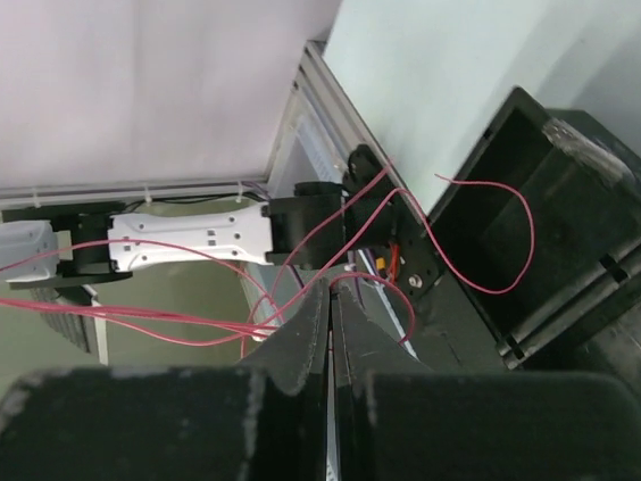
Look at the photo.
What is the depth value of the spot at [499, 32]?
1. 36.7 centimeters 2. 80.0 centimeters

1

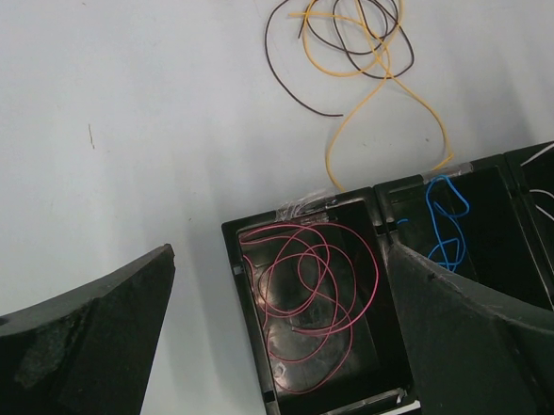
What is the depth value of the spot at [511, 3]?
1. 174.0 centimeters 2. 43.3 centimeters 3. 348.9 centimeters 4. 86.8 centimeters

2

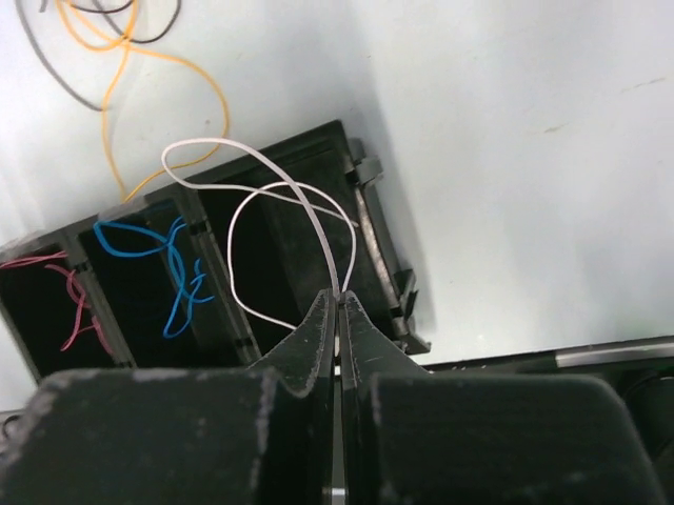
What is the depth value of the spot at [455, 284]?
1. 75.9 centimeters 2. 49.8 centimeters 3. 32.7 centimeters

3

